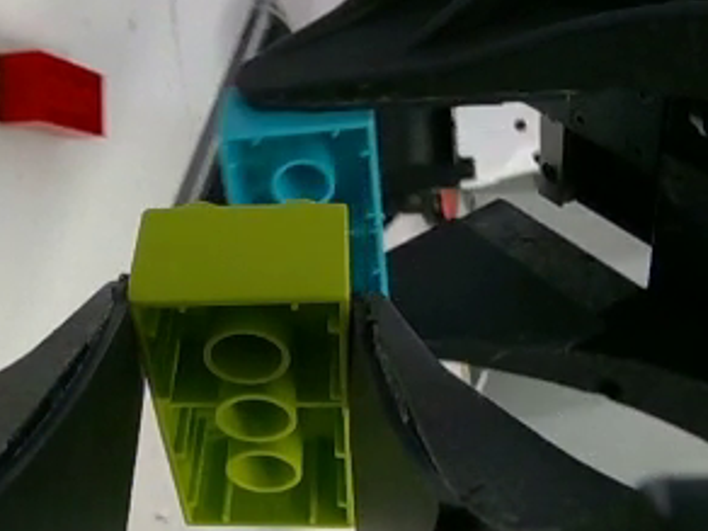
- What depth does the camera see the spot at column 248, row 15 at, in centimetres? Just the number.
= 64.3
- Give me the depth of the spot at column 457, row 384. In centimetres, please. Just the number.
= 10.5
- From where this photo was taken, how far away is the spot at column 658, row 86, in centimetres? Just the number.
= 17.6
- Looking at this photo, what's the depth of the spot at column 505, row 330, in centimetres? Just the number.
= 23.0
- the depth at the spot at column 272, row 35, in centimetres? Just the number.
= 66.2
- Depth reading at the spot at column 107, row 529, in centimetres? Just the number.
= 11.6
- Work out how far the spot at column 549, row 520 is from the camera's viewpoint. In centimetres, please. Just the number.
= 6.9
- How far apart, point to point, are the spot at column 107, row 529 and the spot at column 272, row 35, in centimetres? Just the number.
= 58.1
